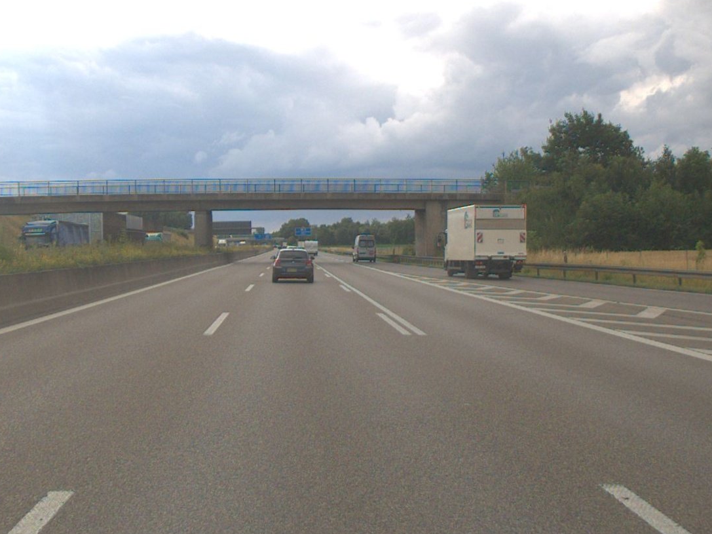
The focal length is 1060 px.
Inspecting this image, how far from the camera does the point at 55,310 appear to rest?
25076 millimetres

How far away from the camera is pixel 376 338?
17.8 metres

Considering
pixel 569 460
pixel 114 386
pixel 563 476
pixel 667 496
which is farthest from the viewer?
pixel 114 386

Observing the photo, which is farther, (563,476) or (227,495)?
(563,476)

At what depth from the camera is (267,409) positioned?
1014 cm

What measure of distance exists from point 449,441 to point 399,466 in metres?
1.00

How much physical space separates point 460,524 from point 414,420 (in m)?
3.52

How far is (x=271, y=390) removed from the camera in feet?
37.1

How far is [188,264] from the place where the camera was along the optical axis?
6080cm

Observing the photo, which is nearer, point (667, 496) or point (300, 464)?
point (667, 496)

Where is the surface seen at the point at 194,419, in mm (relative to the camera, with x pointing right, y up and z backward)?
(-1441, -1295, -9412)

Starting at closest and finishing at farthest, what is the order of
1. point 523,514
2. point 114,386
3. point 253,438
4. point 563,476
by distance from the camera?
point 523,514 → point 563,476 → point 253,438 → point 114,386

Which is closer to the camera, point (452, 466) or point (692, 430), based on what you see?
point (452, 466)

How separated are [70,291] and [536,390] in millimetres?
18433

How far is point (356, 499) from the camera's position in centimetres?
650

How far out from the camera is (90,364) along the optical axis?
13.8m

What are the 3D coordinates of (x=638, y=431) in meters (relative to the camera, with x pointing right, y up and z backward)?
(2.40, -1.34, -9.14)

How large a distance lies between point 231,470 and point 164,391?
409 centimetres

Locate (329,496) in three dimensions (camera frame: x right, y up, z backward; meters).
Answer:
(-0.16, -1.34, -6.49)

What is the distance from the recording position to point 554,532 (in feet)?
19.3

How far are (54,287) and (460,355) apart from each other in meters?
13.8

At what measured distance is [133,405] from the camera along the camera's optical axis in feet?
33.5

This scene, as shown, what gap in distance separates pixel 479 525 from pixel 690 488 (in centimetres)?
173
